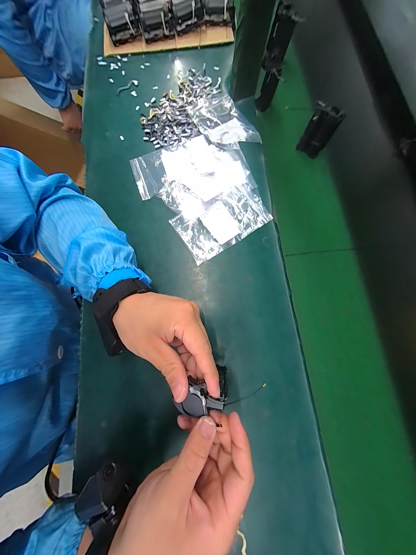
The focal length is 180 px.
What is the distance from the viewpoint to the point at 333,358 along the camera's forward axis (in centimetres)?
27.8

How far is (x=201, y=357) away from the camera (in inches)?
6.75

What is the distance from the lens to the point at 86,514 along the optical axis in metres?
0.189

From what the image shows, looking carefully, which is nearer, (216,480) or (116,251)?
(216,480)

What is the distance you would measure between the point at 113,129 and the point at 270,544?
709mm

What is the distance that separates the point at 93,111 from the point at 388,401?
0.744 m

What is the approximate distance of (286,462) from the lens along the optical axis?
0.247 meters

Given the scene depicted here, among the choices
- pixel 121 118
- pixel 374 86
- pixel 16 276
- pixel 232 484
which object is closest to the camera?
pixel 232 484

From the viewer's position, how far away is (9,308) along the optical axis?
0.663ft

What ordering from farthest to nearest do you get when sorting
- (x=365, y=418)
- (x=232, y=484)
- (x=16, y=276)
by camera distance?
(x=365, y=418), (x=16, y=276), (x=232, y=484)

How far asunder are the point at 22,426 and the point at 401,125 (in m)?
0.969

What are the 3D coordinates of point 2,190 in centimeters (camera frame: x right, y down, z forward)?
(-22.9, -9.7, 20.1)

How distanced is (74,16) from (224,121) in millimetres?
728

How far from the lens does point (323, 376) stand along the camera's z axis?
0.272 m

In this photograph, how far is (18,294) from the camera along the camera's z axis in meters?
0.209

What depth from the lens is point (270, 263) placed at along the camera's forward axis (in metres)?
0.303

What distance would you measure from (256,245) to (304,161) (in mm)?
220

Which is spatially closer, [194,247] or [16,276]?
[16,276]

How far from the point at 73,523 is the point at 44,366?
16.5 centimetres

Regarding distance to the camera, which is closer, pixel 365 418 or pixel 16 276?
pixel 16 276

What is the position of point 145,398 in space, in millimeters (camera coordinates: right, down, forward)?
(-94, 180, 269)

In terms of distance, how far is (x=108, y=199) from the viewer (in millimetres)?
330

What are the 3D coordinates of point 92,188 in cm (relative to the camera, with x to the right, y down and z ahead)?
(-21.6, -16.6, 33.5)
